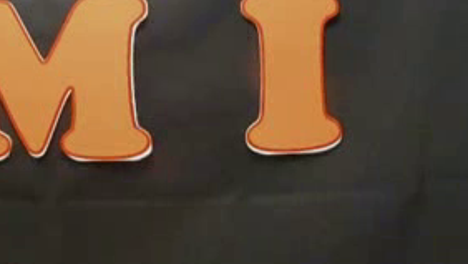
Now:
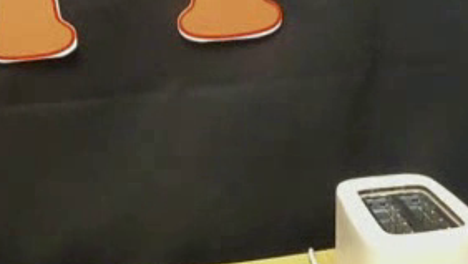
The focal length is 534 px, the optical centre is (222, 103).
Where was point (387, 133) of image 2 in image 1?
[434, 242]
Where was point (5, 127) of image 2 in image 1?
[78, 217]
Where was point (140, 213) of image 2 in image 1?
out of view
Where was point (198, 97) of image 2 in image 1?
[262, 202]
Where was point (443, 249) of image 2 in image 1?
out of view
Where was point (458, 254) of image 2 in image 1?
out of view
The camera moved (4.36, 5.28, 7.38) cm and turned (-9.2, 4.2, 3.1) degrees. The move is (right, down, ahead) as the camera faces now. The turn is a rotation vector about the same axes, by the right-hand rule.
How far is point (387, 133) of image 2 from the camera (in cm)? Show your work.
In image 1: (434, 242)
Lens distortion: too large to triangulate
Estimated depth ≈ 83.5 cm
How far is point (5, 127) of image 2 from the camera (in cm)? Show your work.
In image 1: (78, 217)
Lens distortion: too large to triangulate
Estimated depth ≈ 79.3 cm
